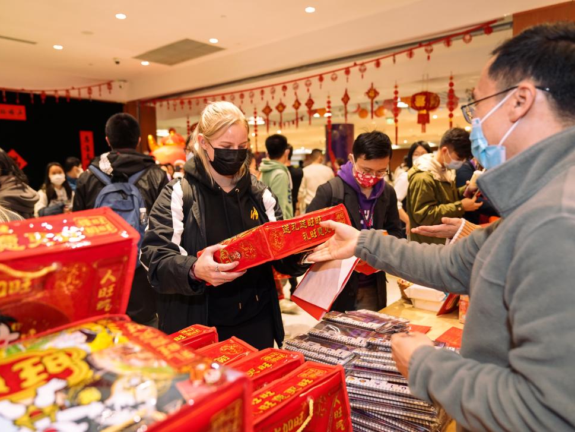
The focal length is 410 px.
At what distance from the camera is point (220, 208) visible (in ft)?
5.47

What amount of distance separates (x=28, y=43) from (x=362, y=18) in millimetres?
5344

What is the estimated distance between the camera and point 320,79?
6067 mm

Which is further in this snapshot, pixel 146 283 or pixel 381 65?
pixel 381 65

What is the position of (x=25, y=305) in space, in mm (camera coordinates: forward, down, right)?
(630, 137, -402)

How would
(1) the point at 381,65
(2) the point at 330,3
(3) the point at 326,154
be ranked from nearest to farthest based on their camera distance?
(2) the point at 330,3, (1) the point at 381,65, (3) the point at 326,154

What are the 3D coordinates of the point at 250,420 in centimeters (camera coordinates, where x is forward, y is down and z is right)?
(61, 30, -5)

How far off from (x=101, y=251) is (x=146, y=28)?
251 inches

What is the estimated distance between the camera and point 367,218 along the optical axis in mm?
2400

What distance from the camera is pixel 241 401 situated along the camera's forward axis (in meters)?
0.59

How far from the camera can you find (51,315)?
0.67 metres

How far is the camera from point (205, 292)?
159 cm

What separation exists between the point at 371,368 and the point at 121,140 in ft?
7.00

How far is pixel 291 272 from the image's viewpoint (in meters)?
1.72

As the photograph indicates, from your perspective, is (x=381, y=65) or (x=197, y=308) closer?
(x=197, y=308)

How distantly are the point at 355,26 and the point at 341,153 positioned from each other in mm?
5279

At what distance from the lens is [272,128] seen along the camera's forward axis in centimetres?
1495

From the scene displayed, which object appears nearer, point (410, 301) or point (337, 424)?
point (337, 424)

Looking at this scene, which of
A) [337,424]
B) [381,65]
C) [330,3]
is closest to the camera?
[337,424]

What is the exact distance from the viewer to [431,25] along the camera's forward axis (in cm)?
526

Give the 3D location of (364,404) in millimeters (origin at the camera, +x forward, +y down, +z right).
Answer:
(1159, 524, 213)

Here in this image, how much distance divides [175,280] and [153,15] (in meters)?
5.29

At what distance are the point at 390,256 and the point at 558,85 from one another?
2.01ft
